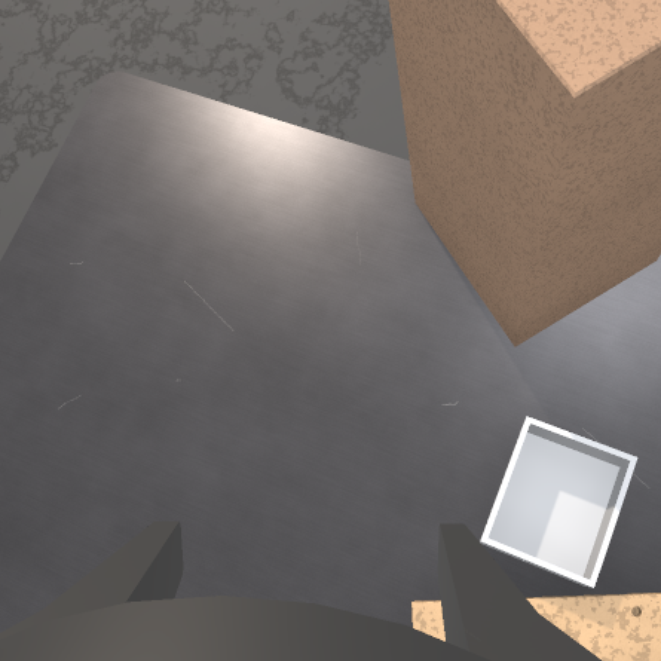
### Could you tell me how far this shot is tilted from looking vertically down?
20°

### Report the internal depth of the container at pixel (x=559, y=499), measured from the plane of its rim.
2.6 centimetres

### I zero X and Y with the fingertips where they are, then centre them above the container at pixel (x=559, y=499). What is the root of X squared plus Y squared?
7.9 centimetres

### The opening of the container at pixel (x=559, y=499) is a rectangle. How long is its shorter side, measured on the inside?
5.1 centimetres

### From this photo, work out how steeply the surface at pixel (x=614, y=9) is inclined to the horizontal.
0°

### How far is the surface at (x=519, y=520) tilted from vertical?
90°

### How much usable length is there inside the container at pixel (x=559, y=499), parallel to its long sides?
6.1 centimetres

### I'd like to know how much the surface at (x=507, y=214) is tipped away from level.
90°

